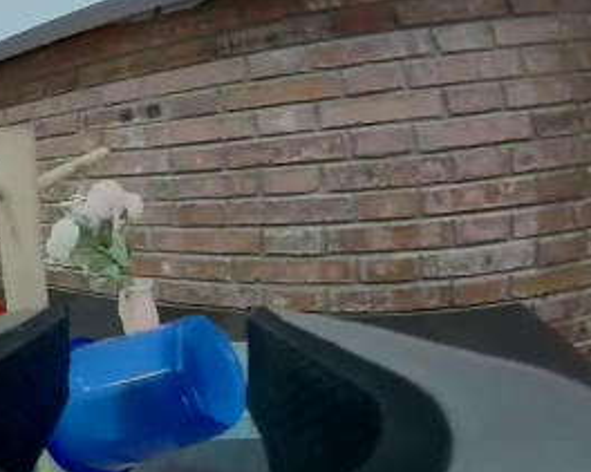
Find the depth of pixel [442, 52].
615 mm.
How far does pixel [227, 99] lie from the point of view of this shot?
645 mm.
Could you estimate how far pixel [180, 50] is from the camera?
623 mm.
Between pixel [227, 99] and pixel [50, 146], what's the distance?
495 mm.
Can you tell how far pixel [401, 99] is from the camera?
637 mm.
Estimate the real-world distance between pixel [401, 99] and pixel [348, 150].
140 mm.
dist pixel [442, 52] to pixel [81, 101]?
806 mm.
